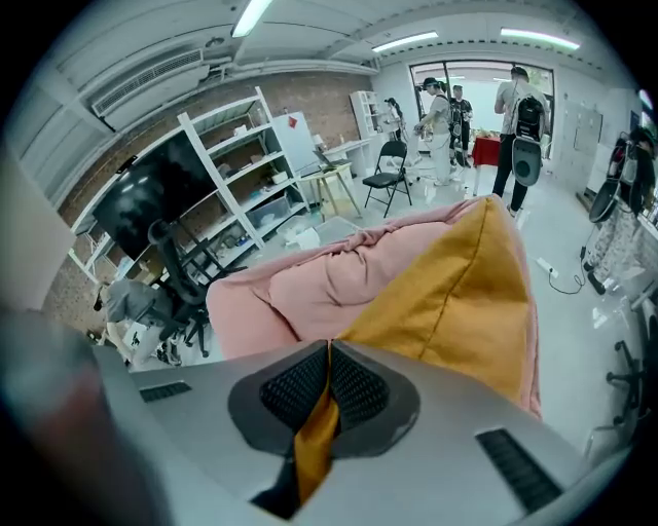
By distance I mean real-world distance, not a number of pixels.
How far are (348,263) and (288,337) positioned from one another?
0.590ft

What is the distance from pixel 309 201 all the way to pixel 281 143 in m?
0.970

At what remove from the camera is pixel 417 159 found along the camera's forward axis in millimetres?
1962

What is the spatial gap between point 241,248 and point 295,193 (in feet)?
3.995

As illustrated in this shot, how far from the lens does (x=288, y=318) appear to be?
10.43 inches

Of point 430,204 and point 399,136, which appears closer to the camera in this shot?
point 430,204

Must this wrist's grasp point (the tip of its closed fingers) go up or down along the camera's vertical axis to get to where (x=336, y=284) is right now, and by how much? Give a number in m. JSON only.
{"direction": "up", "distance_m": 0.026}

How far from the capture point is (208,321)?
4.380 ft

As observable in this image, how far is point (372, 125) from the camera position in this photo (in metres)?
3.065

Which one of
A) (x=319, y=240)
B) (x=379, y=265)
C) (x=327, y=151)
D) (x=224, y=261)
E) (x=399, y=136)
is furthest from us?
(x=399, y=136)

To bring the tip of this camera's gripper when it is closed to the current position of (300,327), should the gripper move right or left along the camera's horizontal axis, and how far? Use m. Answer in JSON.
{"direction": "left", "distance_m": 0.045}

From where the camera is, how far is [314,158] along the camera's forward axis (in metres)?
2.178

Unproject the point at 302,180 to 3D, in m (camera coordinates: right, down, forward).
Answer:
(-0.252, -0.817, 1.347)

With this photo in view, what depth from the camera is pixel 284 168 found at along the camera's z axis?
7.036ft

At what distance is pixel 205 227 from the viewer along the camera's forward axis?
2.008 meters

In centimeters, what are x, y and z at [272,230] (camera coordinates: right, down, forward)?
(-93.2, -60.3, 245.5)

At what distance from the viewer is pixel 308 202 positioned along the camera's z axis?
2.406m

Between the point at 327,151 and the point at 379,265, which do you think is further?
the point at 327,151

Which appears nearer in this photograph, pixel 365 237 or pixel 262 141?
pixel 365 237

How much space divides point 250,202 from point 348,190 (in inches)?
53.48

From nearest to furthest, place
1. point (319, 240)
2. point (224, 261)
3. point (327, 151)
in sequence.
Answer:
1. point (319, 240)
2. point (224, 261)
3. point (327, 151)

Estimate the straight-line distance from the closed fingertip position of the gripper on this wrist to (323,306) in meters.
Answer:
0.151

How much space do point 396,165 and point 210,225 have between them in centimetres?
296.5

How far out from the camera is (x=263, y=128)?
1.568m

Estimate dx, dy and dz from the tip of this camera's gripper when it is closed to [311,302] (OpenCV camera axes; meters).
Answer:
(-0.024, 0.006, 0.149)

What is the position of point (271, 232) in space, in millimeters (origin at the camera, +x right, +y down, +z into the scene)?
(-936, -561, 2422)

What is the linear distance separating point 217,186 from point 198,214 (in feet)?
3.170
